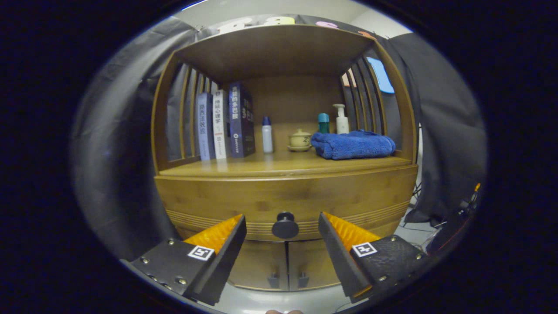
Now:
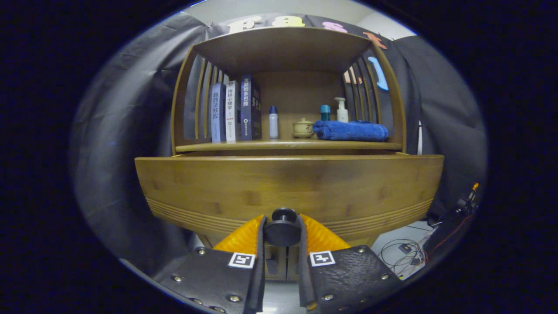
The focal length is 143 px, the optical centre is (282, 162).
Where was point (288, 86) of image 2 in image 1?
[282, 93]
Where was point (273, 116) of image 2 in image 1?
[267, 128]
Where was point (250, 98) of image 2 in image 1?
[240, 109]
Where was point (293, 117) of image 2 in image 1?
[288, 128]
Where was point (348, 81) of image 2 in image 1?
[346, 84]
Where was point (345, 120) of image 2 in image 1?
[346, 130]
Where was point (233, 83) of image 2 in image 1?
[220, 92]
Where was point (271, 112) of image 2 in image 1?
[264, 123]
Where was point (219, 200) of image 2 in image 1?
hidden
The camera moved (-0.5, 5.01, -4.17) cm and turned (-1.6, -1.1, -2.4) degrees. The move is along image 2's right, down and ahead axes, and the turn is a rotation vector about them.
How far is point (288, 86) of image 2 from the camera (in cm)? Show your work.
Same point in image 1: (282, 93)
Lens distortion: too large to triangulate
Estimated depth ≈ 55.2 cm
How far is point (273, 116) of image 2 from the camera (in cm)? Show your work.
Same point in image 1: (267, 128)
Lens distortion: too large to triangulate
Estimated depth ≈ 49.3 cm
